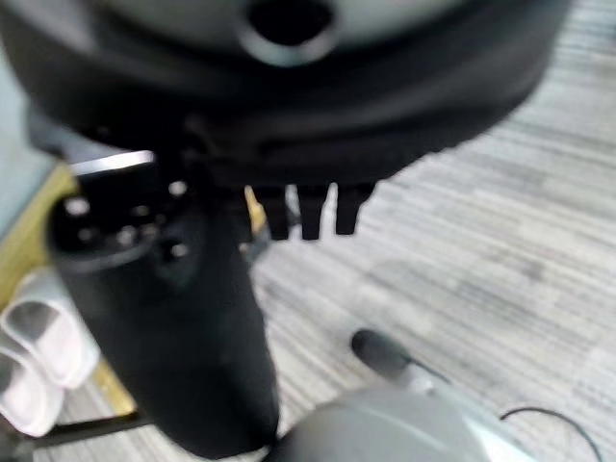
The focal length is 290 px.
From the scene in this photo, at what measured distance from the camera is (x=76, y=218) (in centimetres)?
7.2

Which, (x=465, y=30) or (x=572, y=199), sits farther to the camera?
(x=572, y=199)

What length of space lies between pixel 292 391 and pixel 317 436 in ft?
1.719

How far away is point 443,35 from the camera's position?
0.043 m

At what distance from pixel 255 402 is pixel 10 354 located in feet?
1.872

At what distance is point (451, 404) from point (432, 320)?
40.8 cm

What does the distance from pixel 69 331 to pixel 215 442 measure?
499 millimetres

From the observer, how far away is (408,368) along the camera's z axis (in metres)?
0.516

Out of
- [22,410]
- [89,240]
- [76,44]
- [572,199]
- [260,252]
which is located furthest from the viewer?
[260,252]

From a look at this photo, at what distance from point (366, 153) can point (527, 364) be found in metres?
0.576

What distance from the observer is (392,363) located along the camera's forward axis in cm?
48.9

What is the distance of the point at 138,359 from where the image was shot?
0.269 ft

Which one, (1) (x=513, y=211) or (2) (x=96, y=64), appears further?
(1) (x=513, y=211)

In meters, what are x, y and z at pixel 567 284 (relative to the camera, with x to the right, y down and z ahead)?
(0.432, 0.073, 0.490)

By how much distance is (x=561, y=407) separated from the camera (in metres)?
0.437

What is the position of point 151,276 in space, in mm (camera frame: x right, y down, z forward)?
(-39, 9, 71)

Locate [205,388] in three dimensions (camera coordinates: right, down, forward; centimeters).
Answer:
(-3.4, 4.8, 9.4)

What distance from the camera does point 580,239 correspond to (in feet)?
1.657

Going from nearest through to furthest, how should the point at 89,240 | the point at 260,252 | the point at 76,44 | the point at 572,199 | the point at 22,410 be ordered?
1. the point at 76,44
2. the point at 89,240
3. the point at 22,410
4. the point at 572,199
5. the point at 260,252

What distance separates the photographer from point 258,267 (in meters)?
0.732

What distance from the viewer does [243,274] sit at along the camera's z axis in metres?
0.097

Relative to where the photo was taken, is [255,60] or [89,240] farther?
[89,240]

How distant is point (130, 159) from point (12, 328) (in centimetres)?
58.6
